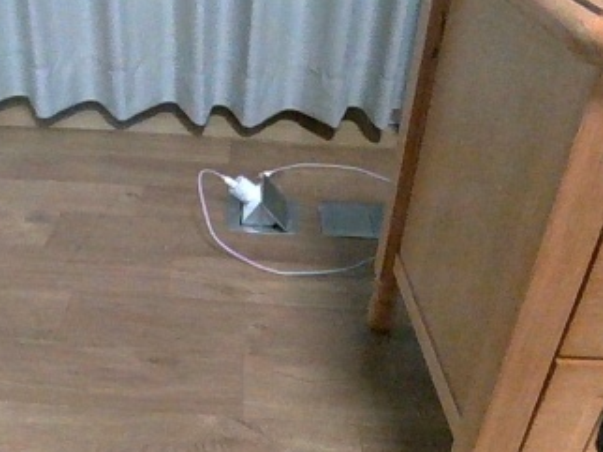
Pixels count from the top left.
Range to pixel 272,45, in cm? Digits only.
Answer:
157.1
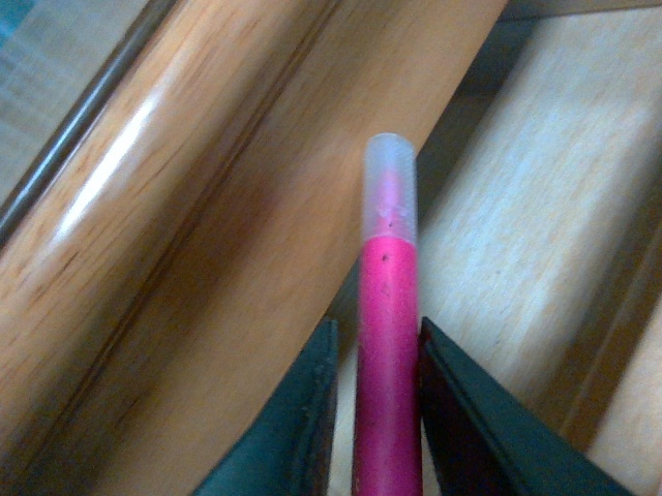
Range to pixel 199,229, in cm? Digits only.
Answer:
8.6
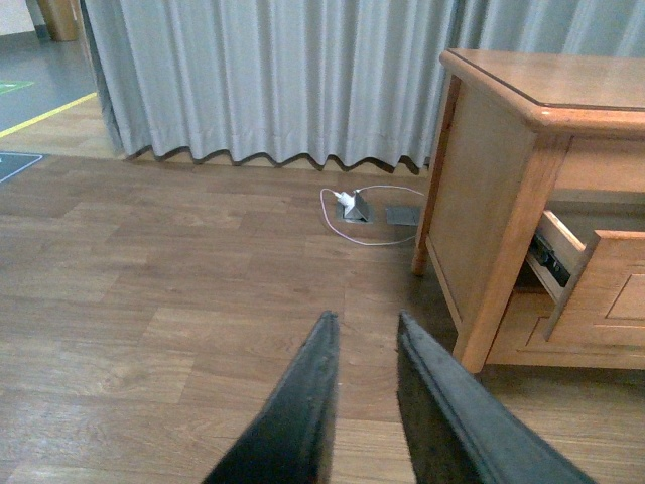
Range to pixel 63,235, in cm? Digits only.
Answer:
115.9
